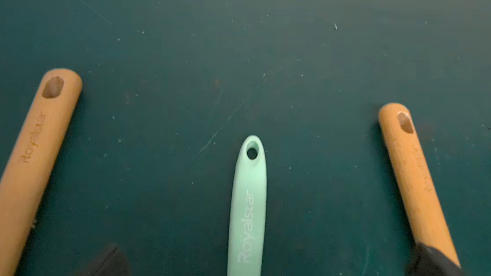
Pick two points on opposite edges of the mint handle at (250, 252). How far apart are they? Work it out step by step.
Real span ≈ 1.7 cm
Endpoints: (228, 251), (263, 253)
Span in pixels = √((263 - 228)² + (253 - 251)²) = 35 px
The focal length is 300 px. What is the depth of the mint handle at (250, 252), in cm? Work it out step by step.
Distance from the camera = focal length × real span / span in pixels = 300 × 1.7 / 35 = 14.6 cm
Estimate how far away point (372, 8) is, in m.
0.31
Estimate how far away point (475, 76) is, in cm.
26.6
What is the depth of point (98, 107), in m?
0.20
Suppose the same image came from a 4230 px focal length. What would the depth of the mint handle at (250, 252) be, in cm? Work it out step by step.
Distance from the camera = focal length × real span / span in pixels = 4230 × 1.7 / 35 = 205.5 cm
